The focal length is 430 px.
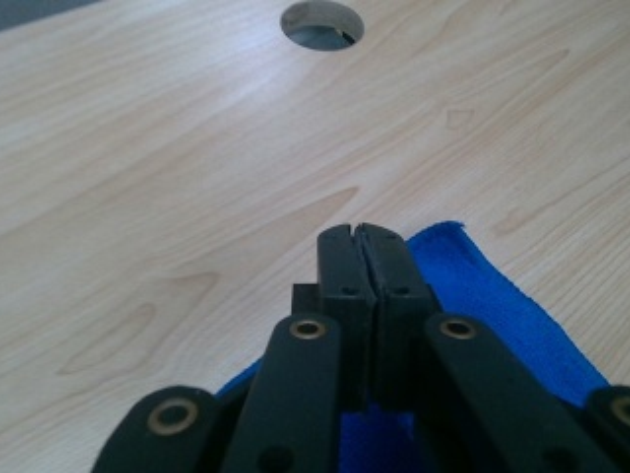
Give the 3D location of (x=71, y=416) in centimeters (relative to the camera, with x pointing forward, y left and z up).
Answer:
(13.5, 7.8, -5.8)

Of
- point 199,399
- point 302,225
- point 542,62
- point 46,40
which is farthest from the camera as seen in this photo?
point 542,62

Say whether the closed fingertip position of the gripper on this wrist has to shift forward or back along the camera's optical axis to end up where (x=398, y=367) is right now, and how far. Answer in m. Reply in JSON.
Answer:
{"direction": "back", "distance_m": 0.031}

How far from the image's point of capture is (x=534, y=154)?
0.21m

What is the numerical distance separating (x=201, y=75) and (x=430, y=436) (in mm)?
203

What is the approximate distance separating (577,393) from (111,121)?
0.22 meters

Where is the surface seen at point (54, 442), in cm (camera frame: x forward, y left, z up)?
(13.1, 8.1, -6.4)

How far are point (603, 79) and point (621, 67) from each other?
0.02 metres

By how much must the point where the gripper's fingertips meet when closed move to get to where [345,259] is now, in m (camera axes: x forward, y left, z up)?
(-0.013, 0.002, 0.002)

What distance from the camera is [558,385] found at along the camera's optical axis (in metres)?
0.15

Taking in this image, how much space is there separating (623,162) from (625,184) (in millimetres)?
14

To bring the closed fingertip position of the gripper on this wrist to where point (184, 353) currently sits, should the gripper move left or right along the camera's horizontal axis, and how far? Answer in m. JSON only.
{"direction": "left", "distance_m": 0.054}

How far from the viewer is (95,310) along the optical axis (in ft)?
0.50

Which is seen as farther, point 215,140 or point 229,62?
point 229,62

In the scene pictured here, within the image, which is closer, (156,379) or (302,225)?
(156,379)

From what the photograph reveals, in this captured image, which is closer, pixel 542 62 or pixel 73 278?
pixel 73 278

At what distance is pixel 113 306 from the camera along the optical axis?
0.15m

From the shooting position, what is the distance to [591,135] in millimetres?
222

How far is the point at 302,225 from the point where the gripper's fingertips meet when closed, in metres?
0.07

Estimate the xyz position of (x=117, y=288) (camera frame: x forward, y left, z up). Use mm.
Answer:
(158, 74, -19)

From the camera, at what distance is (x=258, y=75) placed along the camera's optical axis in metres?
0.22

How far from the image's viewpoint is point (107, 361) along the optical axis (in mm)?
145

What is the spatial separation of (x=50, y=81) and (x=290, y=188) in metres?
0.13

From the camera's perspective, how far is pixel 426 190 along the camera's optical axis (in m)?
0.19

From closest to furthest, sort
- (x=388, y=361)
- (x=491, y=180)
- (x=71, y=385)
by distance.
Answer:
(x=388, y=361)
(x=71, y=385)
(x=491, y=180)

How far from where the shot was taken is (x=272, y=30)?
24.4 cm

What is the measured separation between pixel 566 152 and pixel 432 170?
73 millimetres
